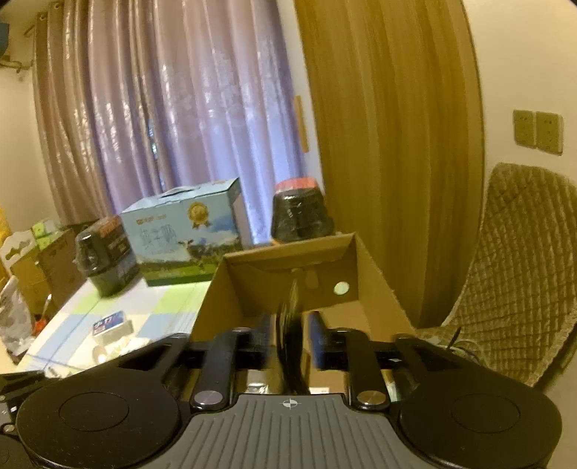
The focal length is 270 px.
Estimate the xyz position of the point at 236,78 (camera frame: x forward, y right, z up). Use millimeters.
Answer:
(1325, -281, 850)

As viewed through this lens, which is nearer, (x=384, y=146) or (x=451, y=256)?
(x=384, y=146)

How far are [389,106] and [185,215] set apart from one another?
0.561 meters

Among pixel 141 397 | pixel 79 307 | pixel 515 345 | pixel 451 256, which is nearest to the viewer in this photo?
pixel 141 397

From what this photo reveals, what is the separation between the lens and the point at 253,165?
1.493 m

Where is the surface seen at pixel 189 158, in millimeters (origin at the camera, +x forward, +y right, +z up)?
(1484, -566, 438)

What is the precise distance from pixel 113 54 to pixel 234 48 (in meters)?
0.799

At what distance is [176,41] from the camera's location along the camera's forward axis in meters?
1.230

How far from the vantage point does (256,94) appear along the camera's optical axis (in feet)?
4.404

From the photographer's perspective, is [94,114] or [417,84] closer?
[417,84]

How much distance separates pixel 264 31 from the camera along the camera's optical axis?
119.8cm

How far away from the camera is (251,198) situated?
155.4 cm

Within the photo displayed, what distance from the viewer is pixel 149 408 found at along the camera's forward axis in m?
0.047

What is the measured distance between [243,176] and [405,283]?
1.031 m

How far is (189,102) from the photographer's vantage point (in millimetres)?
1380

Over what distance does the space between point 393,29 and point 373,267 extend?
63.7 cm

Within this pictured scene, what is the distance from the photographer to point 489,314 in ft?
1.955

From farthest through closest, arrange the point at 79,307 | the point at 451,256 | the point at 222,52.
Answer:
1. the point at 222,52
2. the point at 451,256
3. the point at 79,307

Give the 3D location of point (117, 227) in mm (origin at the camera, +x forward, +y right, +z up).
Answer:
(652, -461, 24)

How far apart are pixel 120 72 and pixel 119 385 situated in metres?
1.830

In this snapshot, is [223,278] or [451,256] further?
[451,256]

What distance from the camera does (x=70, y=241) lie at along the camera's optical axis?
1.210m

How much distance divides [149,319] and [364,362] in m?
0.563
